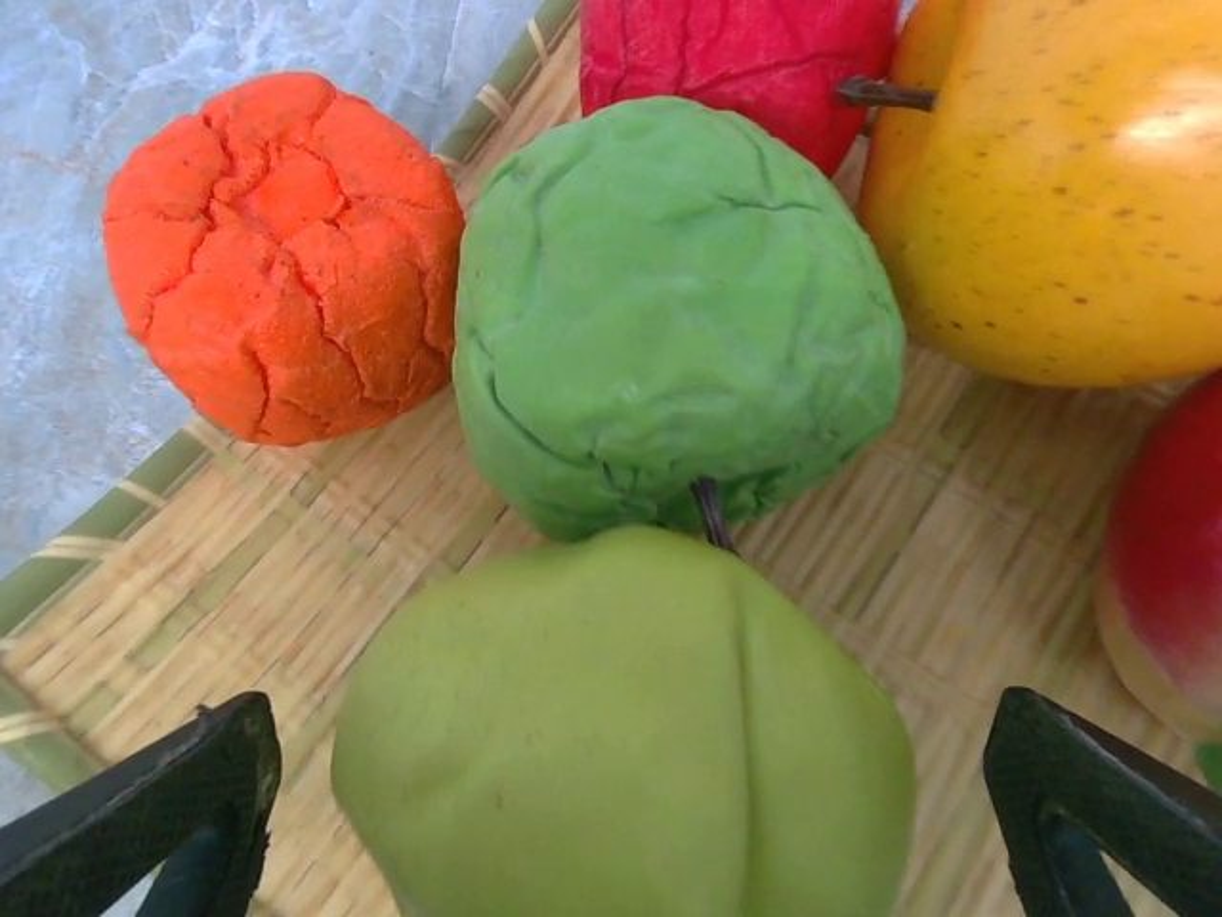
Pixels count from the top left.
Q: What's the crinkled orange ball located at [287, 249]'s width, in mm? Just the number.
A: 55
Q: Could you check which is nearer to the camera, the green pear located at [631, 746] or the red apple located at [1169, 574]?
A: green pear
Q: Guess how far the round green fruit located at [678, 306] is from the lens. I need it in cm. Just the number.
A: 8.9
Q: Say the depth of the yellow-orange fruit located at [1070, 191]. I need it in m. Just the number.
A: 0.093
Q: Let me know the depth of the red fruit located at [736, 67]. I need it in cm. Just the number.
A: 11.6
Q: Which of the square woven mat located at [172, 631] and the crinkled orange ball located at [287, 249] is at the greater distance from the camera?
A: square woven mat
